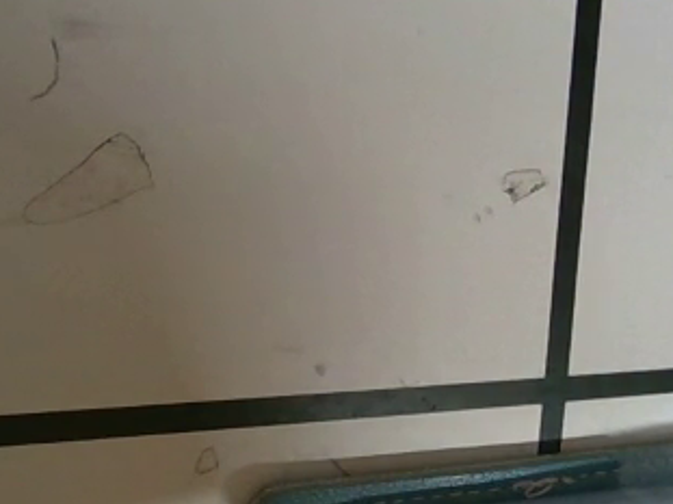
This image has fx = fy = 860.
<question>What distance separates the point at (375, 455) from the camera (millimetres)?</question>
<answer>118</answer>
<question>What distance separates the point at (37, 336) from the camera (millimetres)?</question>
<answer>101</answer>
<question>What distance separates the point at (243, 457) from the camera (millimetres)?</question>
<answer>112</answer>
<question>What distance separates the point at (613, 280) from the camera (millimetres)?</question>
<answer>126</answer>
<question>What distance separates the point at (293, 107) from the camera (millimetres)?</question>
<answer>108</answer>
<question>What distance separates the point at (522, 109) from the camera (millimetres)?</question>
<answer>118</answer>
